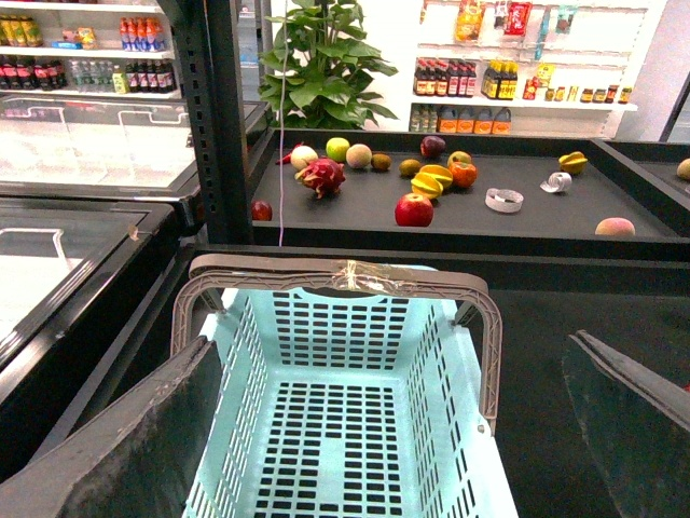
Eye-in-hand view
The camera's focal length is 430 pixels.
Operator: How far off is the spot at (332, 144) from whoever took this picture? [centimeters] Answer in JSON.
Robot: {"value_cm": 147.5}
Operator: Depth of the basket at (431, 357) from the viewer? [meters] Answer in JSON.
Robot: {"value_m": 0.545}
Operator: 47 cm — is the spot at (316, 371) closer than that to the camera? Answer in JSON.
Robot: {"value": false}
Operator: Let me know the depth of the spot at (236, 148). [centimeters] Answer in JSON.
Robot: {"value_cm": 79.7}
